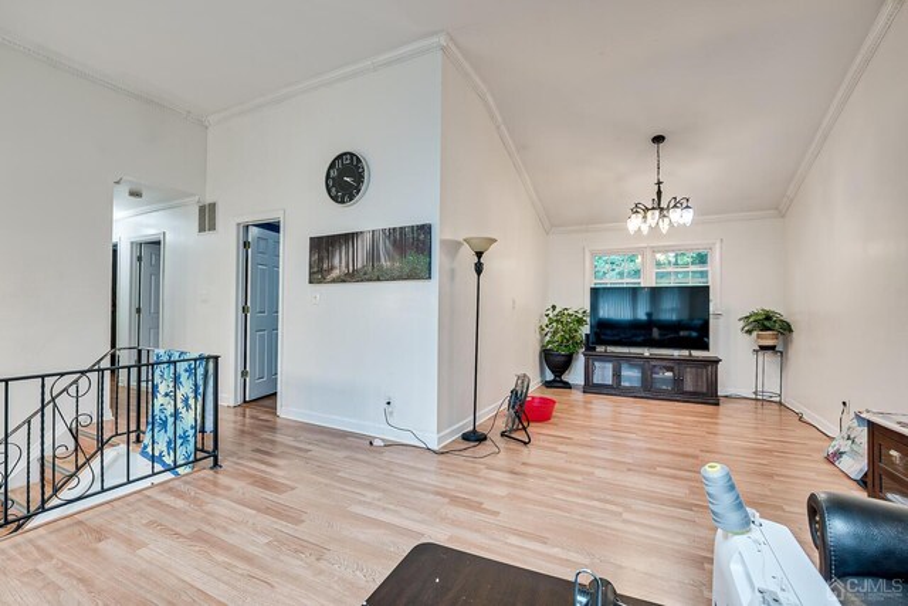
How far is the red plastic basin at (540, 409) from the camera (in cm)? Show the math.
Edge pixels: (524, 408), (555, 408)
Real size ≈ 31.9 cm
Size in pixels = 555 - 524 = 31 px
Focal length ≈ 410 px
Distance from the camera = focal length × real size / size in pixels = 410 × 31.9 / 31 = 421.9 cm
